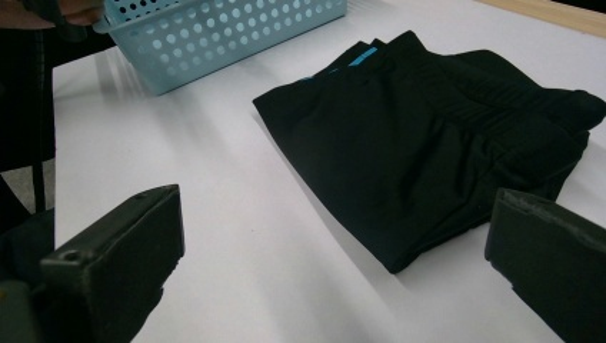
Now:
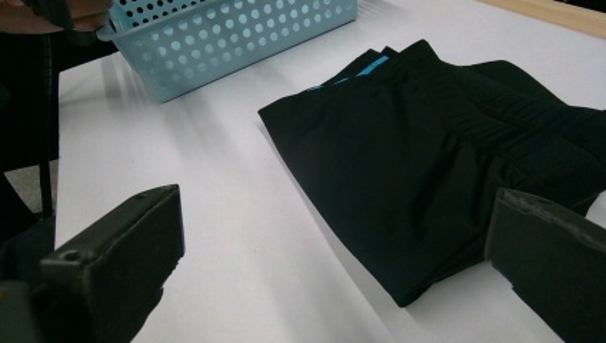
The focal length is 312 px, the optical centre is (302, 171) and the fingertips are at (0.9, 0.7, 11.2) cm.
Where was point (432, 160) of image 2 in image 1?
[419, 141]
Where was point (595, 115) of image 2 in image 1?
[567, 95]
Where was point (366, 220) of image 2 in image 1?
[357, 196]
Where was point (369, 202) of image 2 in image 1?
[360, 180]
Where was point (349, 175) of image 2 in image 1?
[341, 157]
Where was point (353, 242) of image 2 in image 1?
[345, 216]
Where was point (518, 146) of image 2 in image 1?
[497, 124]
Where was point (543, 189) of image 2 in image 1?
[521, 161]
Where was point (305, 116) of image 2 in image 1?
[298, 104]
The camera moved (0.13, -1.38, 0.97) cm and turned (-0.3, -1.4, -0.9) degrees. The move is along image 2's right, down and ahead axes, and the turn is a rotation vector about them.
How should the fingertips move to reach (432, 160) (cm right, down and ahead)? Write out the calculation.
Match in image 1: (419, 141)
Lens distortion: small
Without the rotation = (419, 141) rotated by (0.3, 1.4, 0.9) degrees = (428, 141)
Shift in y = 141 - 160 = -19 px
Pixels from centre = 141 - 171 = -30 px
Depth = (focal length * move down - pixels from centre * move ahead) / shift = (312 * (-1.38) - (-30) * 0.97) / (-19) = (-430.56 - (-29.1)) / (-19) = -401.46 / (-19) = 21.1 cm
Right of the camera = (x - centre x) * depth / focal length = (432 - 302) * 21.1 / 312 = 8.8 cm
Down from the camera = (y - centre y) * depth / focal length = (160 - 171) * 21.1 / 312 = -0.7 cm
Offset = (right, down, depth) - fingertips = (8.8, -0.7, 21.1) - (0.9, 0.7, 11.2) = (7.9, -1.4, 9.9) cm
If I closed now, would that point be between the fingertips? no
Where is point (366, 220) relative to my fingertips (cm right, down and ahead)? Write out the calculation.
Match in image 1: (357, 196)
Lens distortion: small
Without the rotation = (357, 196) rotated by (0.3, 1.4, 0.9) degrees = (364, 195)
Shift in y = 195 - 220 = -25 px
Pixels from centre = 195 - 171 = 24 px
Depth = (focal length * move down - pixels from centre * move ahead) / shift = (312 * (-1.38) - 24 * 0.97) / (-25) = (-430.56 - 23.28) / (-25) = -453.84 / (-25) = 18.2 cm
Right of the camera = (x - centre x) * depth / focal length = (366 - 302) * 18.2 / 312 = 3.7 cm
Down from the camera = (y - centre y) * depth / focal length = (220 - 171) * 18.2 / 312 = 2.9 cm
Offset = (right, down, depth) - fingertips = (3.7, 2.9, 18.2) - (0.9, 0.7, 11.2) = (2.8, 2.2, 7.0) cm
If I closed now, would that point be between the fingertips? no
